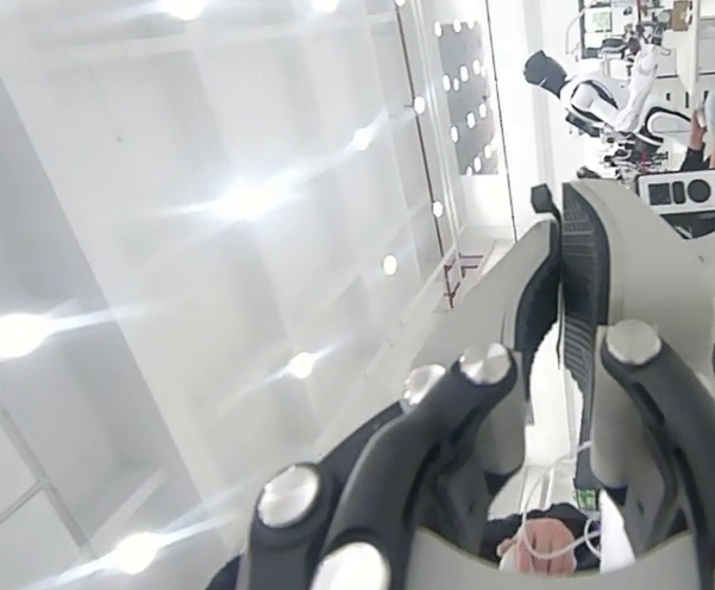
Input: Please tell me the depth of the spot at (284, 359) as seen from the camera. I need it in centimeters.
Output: Maybe 584.5 centimeters.
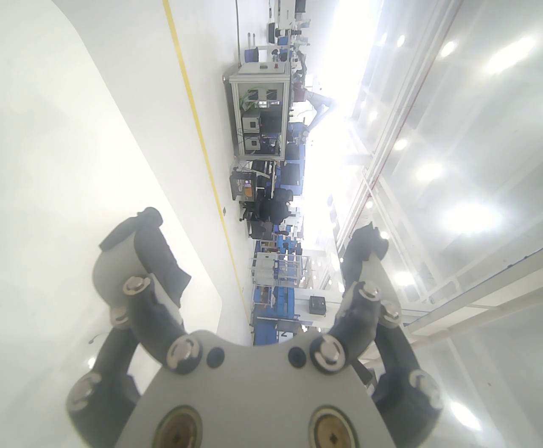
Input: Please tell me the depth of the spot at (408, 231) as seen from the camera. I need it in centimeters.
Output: Maybe 470.8 centimeters.
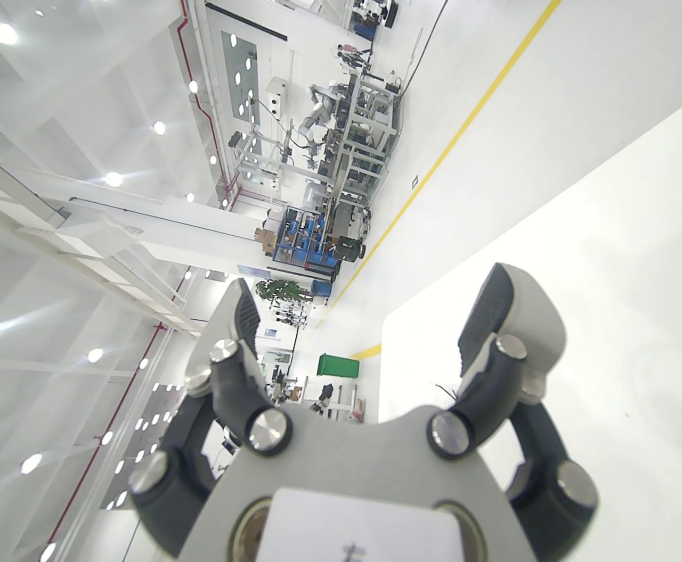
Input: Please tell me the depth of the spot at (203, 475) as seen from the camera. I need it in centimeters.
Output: Maybe 6.6 centimeters.
